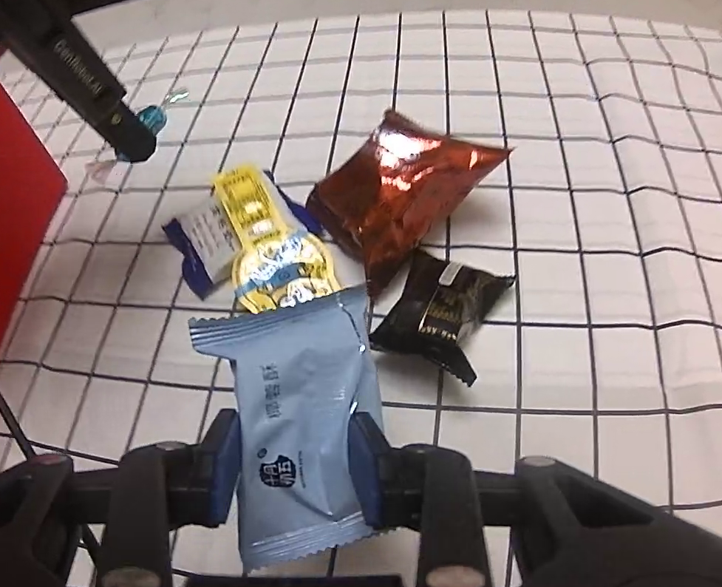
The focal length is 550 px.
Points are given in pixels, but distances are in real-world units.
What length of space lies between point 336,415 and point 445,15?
0.409 meters

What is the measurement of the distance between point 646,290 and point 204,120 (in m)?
0.325

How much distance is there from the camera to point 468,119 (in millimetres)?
358

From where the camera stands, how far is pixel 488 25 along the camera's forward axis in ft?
1.383

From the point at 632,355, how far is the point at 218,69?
38.3 cm

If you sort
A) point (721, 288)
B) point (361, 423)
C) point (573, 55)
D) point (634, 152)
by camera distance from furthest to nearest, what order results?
point (573, 55) → point (634, 152) → point (721, 288) → point (361, 423)

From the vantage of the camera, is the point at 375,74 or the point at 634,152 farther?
the point at 375,74

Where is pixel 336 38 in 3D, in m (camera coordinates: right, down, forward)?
(-0.016, -0.217, 0.434)

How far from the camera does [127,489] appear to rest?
0.076m

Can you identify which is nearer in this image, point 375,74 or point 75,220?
point 75,220

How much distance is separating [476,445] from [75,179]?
1.119ft

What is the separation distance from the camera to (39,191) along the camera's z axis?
0.338m

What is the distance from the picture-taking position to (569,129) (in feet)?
1.128

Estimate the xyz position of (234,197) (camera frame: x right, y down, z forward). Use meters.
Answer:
(-0.070, -0.054, 0.297)

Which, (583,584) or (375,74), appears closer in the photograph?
(583,584)

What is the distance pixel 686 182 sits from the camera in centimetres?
31.0

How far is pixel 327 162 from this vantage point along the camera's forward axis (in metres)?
0.349

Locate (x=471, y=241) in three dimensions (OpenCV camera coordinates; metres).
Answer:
(0.062, -0.029, 0.303)

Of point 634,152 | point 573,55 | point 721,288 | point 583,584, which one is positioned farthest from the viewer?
point 573,55

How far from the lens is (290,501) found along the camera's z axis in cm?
13.2

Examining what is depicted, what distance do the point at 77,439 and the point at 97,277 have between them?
0.109m

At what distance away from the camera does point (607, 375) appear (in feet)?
0.822

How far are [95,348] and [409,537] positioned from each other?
202 millimetres
